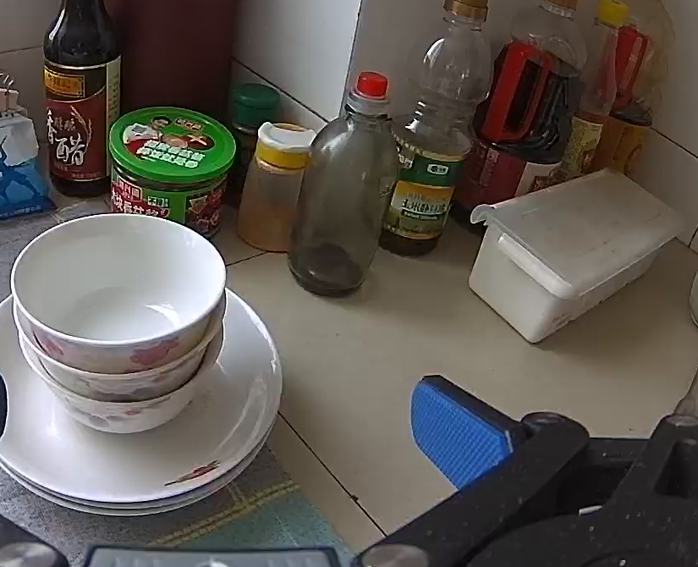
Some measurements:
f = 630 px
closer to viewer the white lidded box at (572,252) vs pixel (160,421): pixel (160,421)
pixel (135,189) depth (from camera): 45.7 cm
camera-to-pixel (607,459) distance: 8.7 cm
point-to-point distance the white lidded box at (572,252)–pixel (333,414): 23.1 cm
